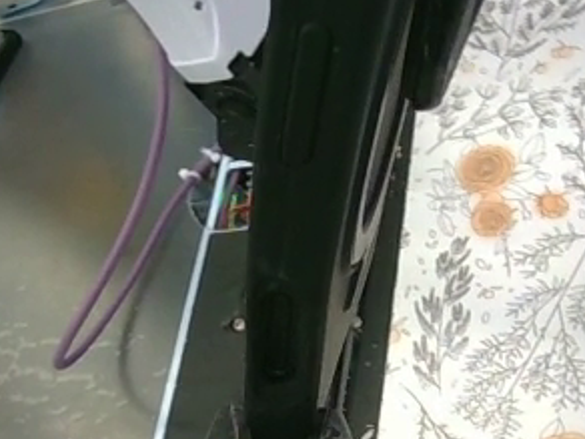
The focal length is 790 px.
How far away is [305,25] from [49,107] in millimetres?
750

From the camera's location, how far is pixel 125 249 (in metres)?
0.648

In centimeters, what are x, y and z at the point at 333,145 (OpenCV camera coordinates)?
(0.5, -0.8, 9.4)

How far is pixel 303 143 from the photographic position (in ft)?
0.310

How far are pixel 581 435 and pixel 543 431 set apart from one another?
2.1 centimetres

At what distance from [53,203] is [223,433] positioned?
0.626 metres

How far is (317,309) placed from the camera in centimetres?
10.8

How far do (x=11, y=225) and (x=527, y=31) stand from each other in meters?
0.470

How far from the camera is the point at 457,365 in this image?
1.587ft

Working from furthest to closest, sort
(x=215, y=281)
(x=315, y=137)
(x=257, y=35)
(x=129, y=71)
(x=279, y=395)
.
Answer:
1. (x=129, y=71)
2. (x=215, y=281)
3. (x=257, y=35)
4. (x=279, y=395)
5. (x=315, y=137)

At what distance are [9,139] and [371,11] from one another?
0.765 metres

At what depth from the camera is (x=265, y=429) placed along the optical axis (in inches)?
4.87

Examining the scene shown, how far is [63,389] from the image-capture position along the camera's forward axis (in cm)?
59.5

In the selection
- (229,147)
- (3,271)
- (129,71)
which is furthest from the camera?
(129,71)

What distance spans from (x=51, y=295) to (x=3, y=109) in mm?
261

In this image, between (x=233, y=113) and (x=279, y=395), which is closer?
(x=279, y=395)

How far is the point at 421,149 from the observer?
587mm

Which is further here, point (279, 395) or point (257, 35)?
point (257, 35)

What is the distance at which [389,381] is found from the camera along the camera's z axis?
496 millimetres

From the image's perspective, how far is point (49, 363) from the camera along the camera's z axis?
2.017ft

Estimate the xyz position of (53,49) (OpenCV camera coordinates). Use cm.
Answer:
(-24.9, -17.5, 84.2)

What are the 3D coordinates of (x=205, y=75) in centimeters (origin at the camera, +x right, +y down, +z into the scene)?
(-5.2, -8.4, 48.1)

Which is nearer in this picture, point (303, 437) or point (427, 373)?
point (303, 437)
